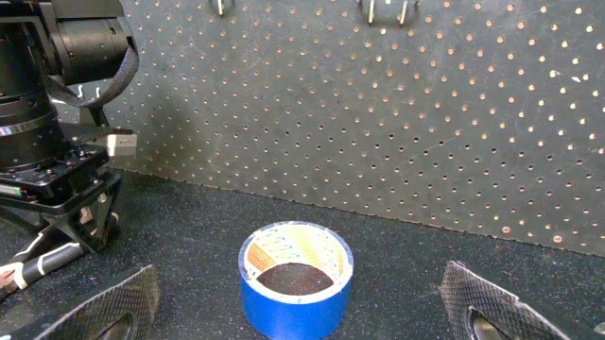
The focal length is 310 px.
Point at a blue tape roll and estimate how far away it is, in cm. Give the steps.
Pixel: (288, 316)
Opposite edges: (241, 280), (350, 280)
Span in pixels = 350 - 241 = 109 px
True span: about 8.1 cm
Distance from the camera = focal length * true span / span in pixels = 310 * 8.1 / 109 = 23.0 cm
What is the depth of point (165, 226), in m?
0.351
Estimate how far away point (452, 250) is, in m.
0.334
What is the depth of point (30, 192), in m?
0.237
